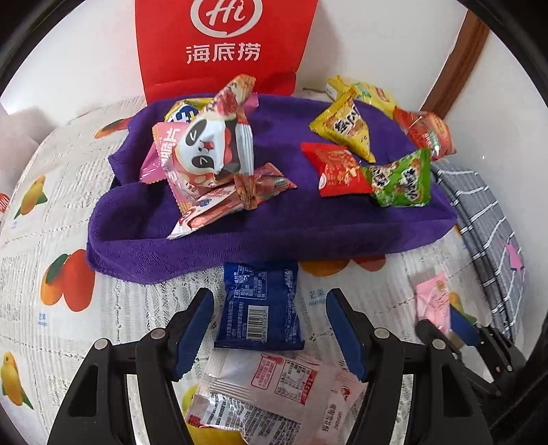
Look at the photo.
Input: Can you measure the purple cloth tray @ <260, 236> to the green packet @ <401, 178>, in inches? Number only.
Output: 5.7
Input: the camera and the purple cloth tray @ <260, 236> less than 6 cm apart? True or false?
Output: false
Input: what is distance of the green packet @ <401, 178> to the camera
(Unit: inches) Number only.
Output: 6.4
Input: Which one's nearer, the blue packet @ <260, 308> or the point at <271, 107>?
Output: blue packet @ <260, 308>
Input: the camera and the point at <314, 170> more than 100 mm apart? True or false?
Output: true
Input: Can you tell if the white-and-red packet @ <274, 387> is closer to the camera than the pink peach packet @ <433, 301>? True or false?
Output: true
